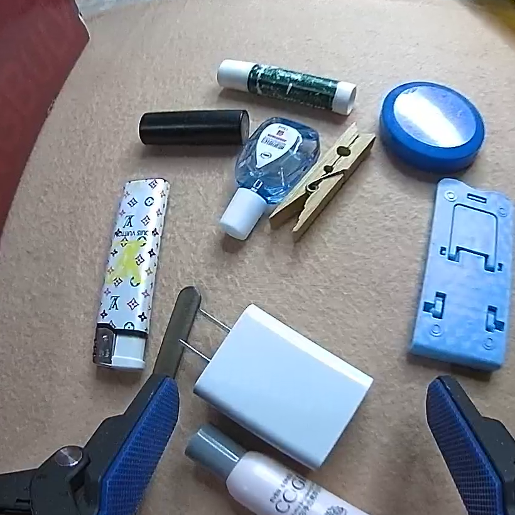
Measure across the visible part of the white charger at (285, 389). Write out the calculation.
Physical span: about 4.6 cm
Endpoints: (218, 347), (345, 426)
Span in pixels = sqrt((345 - 218)^2 + (426 - 347)^2) = 150 px
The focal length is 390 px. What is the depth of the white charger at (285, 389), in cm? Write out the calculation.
Depth = focal length * physical span / span in pixels = 390 * 4.6 / 150 = 12.0 cm
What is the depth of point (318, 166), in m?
0.15
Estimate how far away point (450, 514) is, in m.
0.12
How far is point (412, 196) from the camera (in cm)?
16.0
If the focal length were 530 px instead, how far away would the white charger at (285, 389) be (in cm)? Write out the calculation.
Depth = focal length * physical span / span in pixels = 530 * 4.6 / 150 = 16.3 cm
